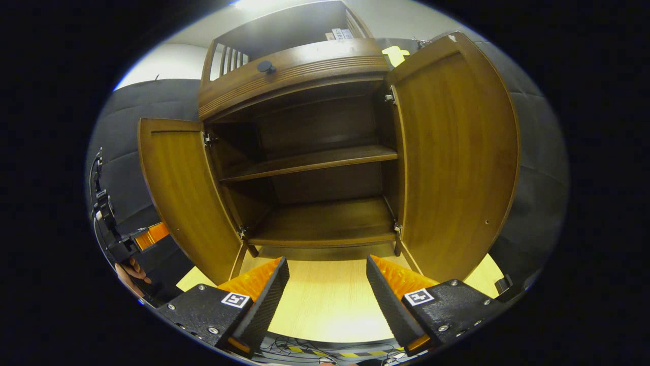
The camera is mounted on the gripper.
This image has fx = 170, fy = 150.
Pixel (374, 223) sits 53.2 cm from the camera.
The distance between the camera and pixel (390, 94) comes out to 29.1 cm.
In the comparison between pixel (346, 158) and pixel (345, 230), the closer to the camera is pixel (346, 158).
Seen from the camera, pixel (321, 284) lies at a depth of 42.7 cm.
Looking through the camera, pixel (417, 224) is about 31.6 cm away.
